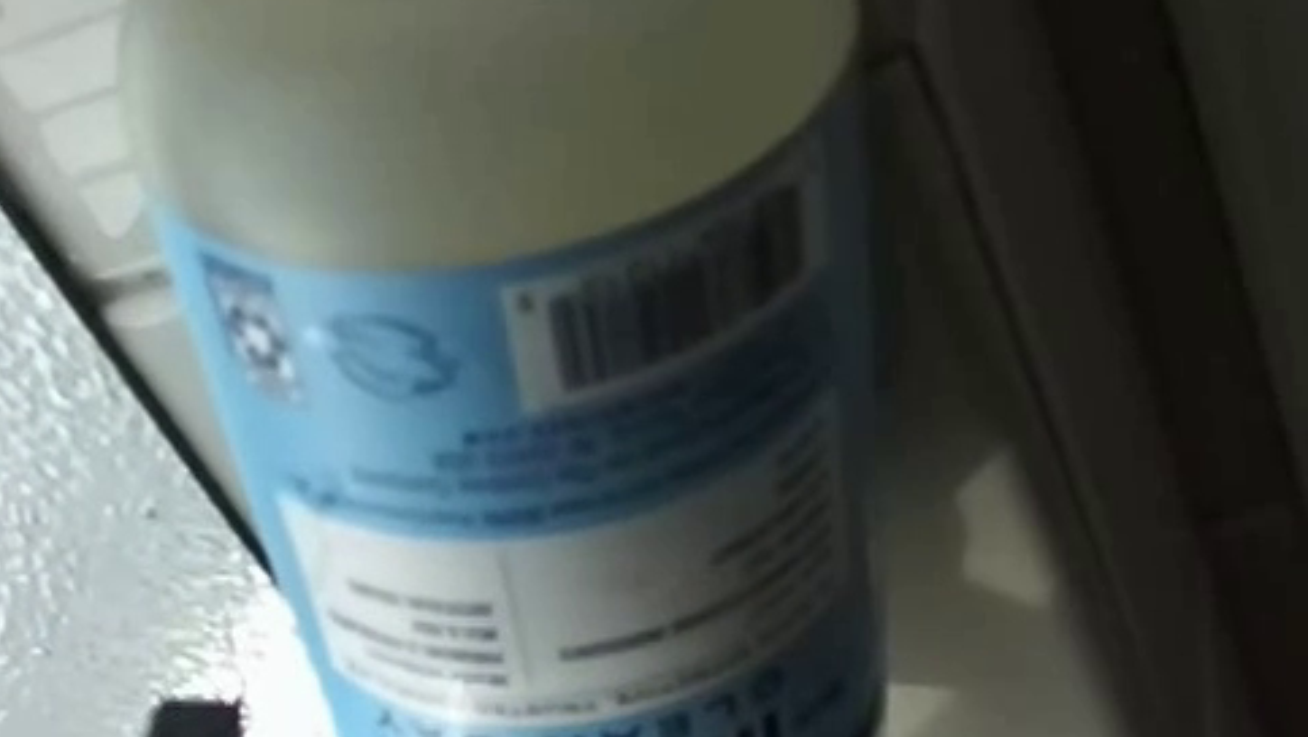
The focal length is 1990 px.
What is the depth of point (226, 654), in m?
0.31
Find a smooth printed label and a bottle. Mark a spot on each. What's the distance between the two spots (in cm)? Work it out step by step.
Smooth printed label: pixel (551, 434), depth ≈ 17.0 cm
Bottle: pixel (491, 23), depth ≈ 15.9 cm
Offset across the image ≈ 3.3 cm
Depth offset = 17.0 - 15.9 = 1.1 cm
Total distance = sqrt(offset across the image^2 + depth offset^2) = sqrt(3.3^2 + 1.1^2) = 3.5 cm
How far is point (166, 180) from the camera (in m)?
0.17
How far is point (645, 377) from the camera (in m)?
0.17
